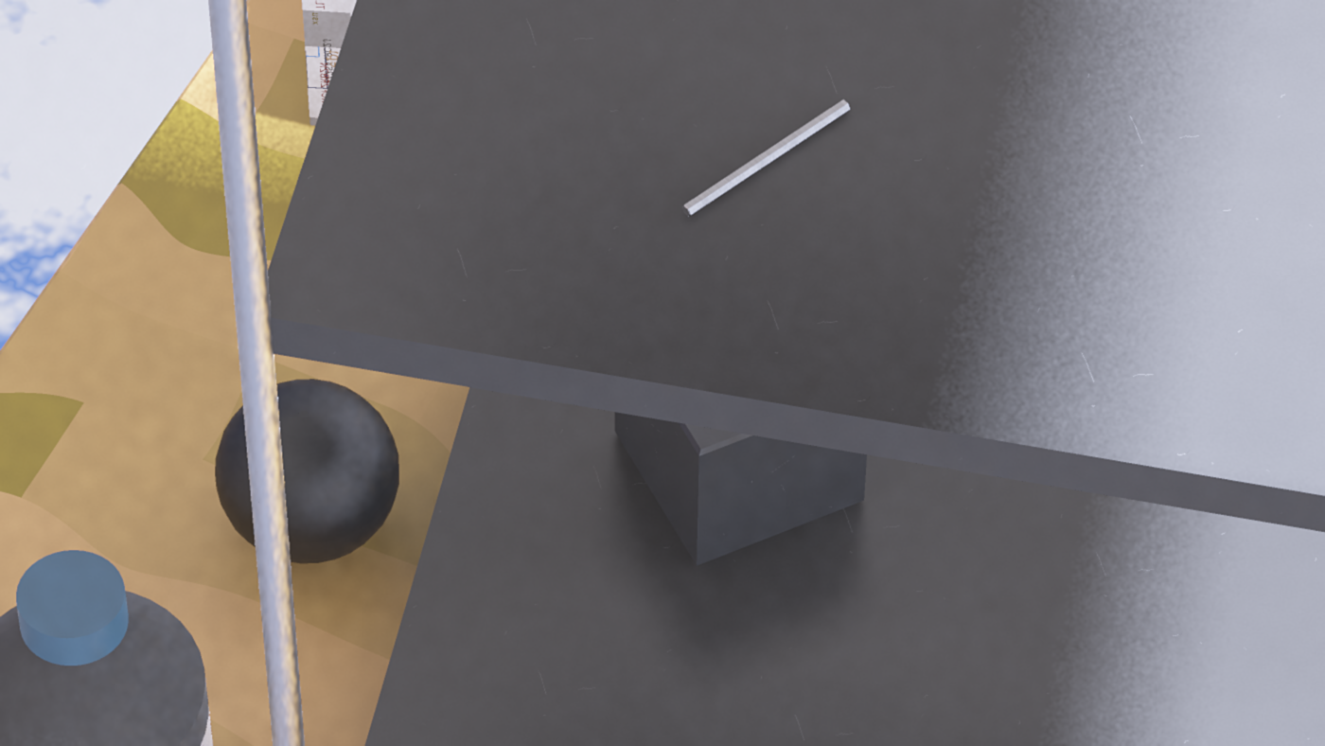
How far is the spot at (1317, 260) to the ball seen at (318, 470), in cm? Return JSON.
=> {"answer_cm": 39}
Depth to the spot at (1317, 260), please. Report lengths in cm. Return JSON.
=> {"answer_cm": 134}
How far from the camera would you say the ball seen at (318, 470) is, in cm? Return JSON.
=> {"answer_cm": 162}
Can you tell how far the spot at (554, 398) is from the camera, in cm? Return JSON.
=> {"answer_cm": 133}
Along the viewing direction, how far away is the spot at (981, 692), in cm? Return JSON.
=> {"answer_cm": 162}
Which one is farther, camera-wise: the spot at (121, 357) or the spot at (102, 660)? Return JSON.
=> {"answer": "spot at (121, 357)"}
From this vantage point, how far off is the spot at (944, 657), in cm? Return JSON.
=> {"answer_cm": 162}
